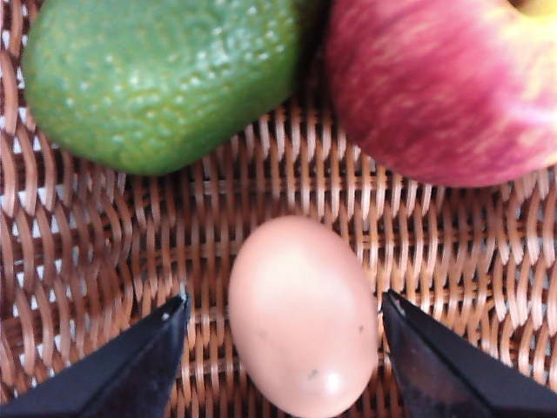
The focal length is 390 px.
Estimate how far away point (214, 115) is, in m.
0.10
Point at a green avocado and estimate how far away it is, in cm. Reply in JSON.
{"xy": [166, 73], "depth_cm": 8.5}
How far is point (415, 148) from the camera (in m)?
0.09
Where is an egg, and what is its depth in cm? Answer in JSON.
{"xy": [304, 316], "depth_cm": 10.5}
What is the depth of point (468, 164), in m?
0.08
